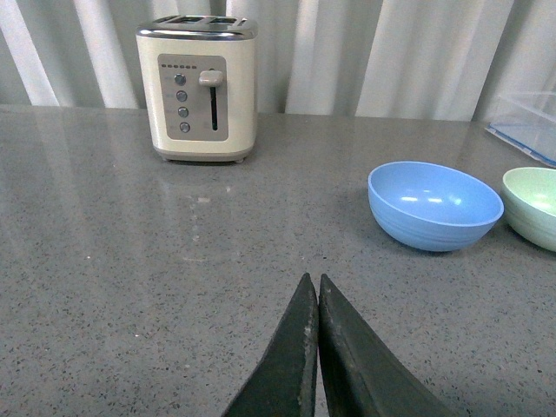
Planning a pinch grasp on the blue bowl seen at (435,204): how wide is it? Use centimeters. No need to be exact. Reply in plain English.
About 11 cm, judging by the image.
